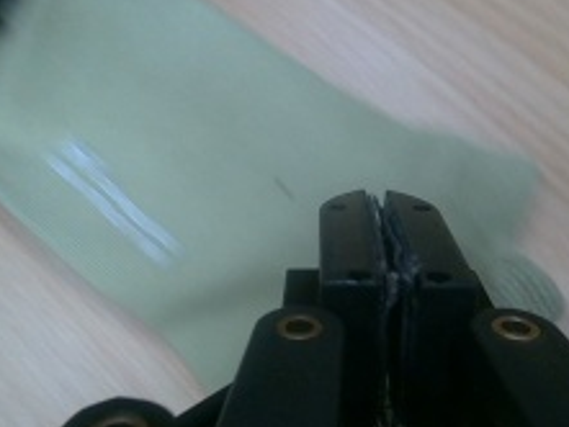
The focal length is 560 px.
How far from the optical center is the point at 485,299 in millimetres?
81

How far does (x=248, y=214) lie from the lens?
0.129m

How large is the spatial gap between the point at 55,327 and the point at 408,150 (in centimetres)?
9.7

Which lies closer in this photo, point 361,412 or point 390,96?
point 361,412

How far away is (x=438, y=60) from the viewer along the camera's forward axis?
5.97 inches

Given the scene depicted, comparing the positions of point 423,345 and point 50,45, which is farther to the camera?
point 50,45

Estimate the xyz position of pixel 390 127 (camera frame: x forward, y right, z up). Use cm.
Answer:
(14.6, 2.8, 2.3)

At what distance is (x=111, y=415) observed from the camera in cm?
6.4

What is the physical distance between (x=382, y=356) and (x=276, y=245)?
4.8cm

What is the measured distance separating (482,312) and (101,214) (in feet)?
0.331

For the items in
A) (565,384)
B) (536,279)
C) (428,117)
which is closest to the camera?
(565,384)

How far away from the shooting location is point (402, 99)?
14.9 centimetres

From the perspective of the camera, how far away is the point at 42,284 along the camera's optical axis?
0.142m

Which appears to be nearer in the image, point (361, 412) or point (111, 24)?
point (361, 412)

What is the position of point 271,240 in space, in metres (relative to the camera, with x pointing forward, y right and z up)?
(0.125, -0.003, -0.006)

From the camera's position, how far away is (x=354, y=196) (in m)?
0.107

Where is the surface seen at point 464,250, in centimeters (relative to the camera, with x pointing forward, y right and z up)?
(11.8, 3.9, -0.8)

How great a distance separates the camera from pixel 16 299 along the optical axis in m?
0.141

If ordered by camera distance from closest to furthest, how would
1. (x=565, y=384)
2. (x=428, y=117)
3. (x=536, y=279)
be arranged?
(x=565, y=384) < (x=536, y=279) < (x=428, y=117)

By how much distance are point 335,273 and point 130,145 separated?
3.51 inches

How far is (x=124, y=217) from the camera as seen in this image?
0.143 m

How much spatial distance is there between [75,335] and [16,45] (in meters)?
0.085

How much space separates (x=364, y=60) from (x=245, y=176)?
0.047 meters
